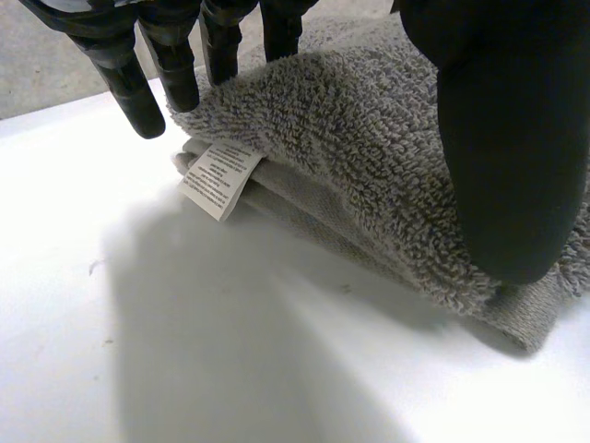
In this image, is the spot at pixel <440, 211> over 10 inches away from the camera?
no
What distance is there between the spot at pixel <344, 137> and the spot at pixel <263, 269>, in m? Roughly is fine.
0.13 meters
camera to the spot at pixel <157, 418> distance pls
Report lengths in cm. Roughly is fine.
22 centimeters
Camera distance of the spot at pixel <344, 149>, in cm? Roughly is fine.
23 centimeters
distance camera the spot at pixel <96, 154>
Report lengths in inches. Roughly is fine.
17 inches
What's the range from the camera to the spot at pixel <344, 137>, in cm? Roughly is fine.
24 centimeters
